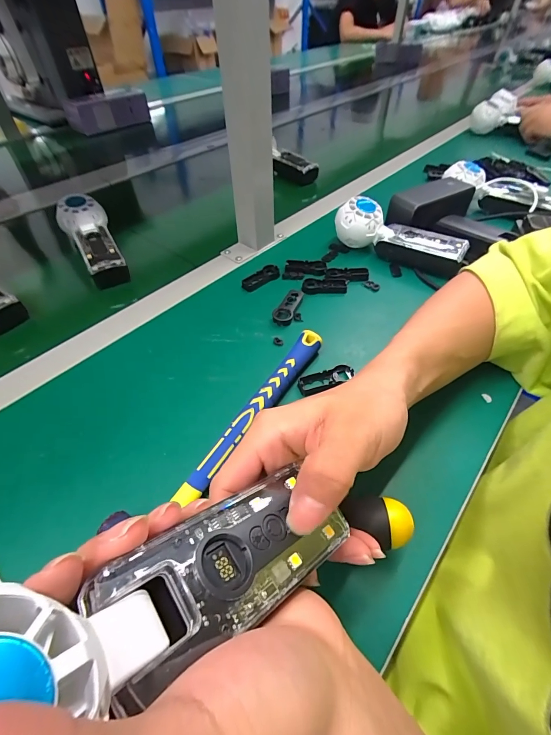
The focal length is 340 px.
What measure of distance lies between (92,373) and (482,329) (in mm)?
348

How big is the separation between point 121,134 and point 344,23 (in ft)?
5.38

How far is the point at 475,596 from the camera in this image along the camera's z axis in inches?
11.07

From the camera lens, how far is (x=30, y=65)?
832mm

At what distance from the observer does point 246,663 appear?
0.09m

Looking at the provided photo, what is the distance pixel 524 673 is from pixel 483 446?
14.7cm

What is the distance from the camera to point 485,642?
25.2 centimetres

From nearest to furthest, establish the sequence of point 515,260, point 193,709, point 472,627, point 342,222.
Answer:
point 193,709
point 472,627
point 515,260
point 342,222

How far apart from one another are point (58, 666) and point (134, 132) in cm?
110.9

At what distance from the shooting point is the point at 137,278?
1.28m

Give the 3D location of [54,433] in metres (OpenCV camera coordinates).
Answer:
(-0.187, 0.056, 0.286)

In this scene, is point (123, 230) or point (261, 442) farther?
point (123, 230)

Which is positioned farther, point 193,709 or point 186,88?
point 186,88

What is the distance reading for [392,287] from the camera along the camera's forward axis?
0.42m

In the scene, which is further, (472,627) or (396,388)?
(472,627)

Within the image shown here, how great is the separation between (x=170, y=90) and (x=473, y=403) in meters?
1.62

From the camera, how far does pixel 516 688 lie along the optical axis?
21.6cm

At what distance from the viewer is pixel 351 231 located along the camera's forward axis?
44.1cm

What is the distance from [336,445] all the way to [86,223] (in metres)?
0.48

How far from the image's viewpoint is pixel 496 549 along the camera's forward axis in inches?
11.17

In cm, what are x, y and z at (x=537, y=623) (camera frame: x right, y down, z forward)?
(17.9, 17.5, 23.2)

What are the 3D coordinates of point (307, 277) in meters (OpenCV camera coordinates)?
(0.040, -0.114, 0.429)

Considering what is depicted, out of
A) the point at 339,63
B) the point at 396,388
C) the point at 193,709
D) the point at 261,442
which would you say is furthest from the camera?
the point at 339,63
